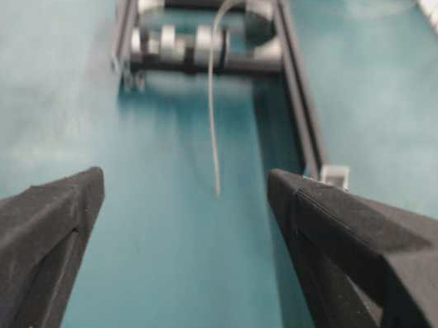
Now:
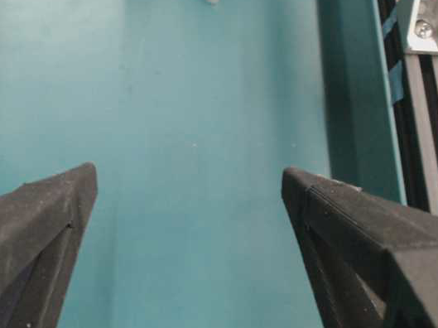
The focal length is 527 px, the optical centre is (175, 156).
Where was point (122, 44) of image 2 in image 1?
[131, 222]
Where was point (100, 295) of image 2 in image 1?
out of view
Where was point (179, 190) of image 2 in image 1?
[171, 321]
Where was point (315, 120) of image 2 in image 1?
[266, 273]
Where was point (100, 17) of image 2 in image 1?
[117, 205]
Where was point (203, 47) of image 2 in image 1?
[187, 225]
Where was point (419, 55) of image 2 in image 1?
hidden
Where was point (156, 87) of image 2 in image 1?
[155, 251]
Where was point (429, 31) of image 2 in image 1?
hidden
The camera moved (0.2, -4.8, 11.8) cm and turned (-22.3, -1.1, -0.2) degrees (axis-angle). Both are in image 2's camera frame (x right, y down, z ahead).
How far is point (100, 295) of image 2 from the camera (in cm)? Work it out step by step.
Match in image 1: out of view, so can't triangulate
Depth ≈ 23.3 cm
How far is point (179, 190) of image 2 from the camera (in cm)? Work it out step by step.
Match in image 1: (171, 321)
Lens distortion: small
With the camera's turn undone = (171, 321) rotated by (22.3, 1.1, 0.2) degrees = (181, 111)
Disparity in y = 111 − 190 = -79 px
Pixels from centre = 111 − 156 = -45 px
Depth = (focal length × move down − pixels from centre × move ahead) ÷ disparity = (527 × (-4.8) − (-45) × 11.8) ÷ (-79) = (-2529.6 − (-531)) ÷ (-79) = -1998.6 ÷ (-79) = 25.3 cm
